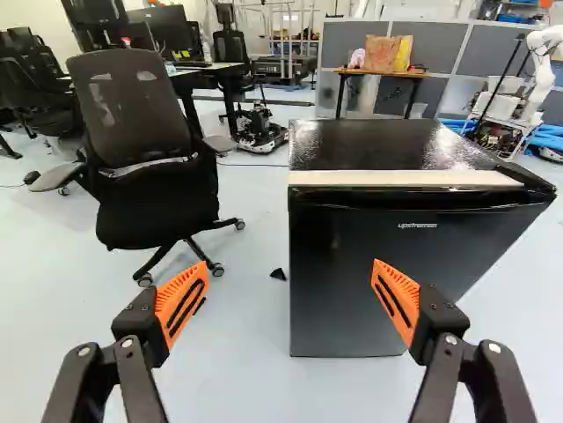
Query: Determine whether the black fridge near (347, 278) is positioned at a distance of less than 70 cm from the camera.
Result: Yes.
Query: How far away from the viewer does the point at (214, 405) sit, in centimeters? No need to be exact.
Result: About 75 cm.
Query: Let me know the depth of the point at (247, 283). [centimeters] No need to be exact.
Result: About 113 cm.
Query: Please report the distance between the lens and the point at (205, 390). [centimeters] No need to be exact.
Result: About 78 cm.
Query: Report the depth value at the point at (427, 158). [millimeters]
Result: About 424 mm.
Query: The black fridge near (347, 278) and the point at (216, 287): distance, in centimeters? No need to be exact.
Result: About 86 cm.
